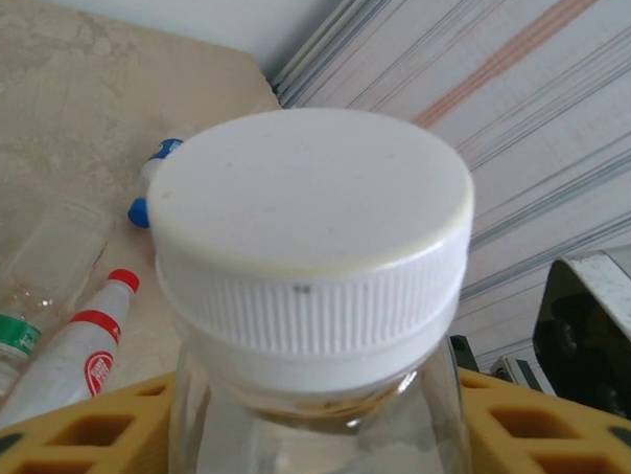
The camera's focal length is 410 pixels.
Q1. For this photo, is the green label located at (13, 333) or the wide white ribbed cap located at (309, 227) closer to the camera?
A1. wide white ribbed cap

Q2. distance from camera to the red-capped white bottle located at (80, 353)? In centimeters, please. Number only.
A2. 31

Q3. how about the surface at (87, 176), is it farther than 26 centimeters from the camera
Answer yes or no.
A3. yes

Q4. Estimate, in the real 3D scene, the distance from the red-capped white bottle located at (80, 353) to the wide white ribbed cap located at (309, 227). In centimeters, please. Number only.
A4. 33

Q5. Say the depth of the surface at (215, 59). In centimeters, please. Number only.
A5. 73

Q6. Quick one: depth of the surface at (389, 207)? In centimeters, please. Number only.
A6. 6

